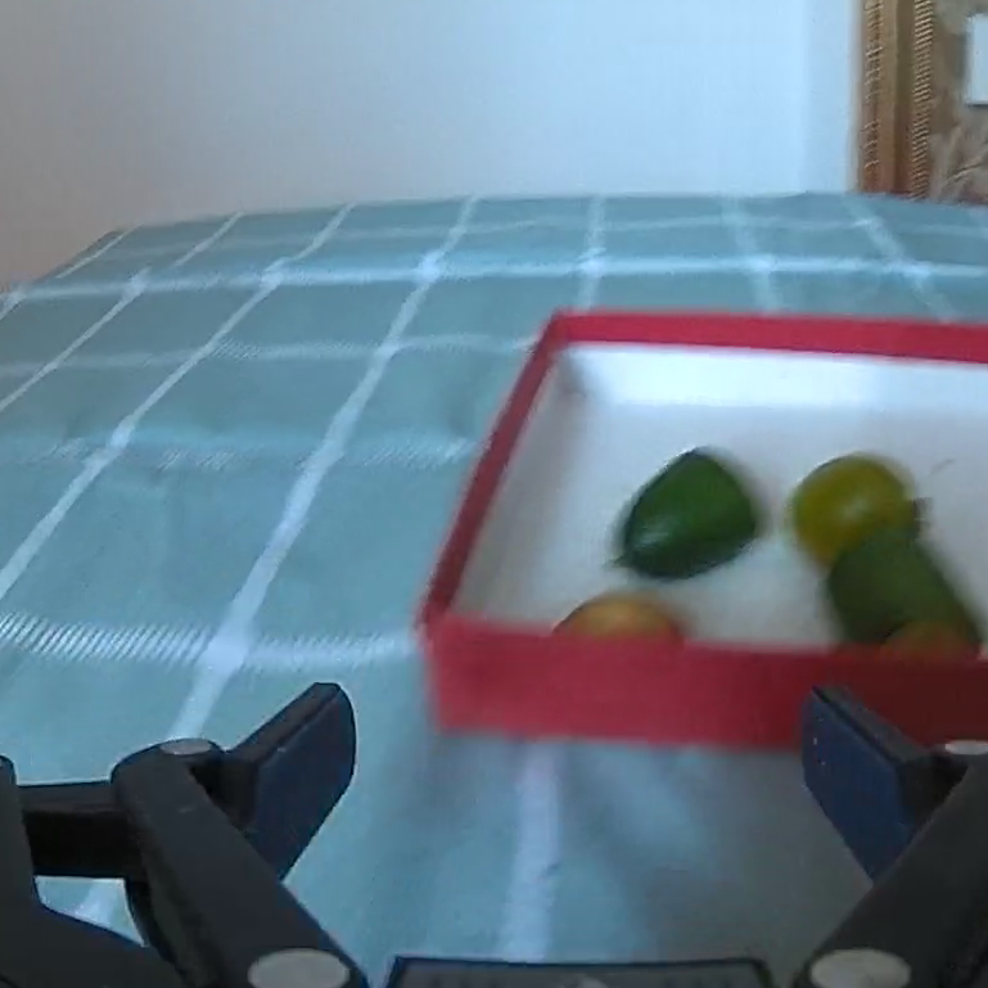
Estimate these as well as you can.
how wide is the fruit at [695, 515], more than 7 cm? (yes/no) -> No
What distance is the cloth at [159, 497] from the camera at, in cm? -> Approximately 31.1 cm
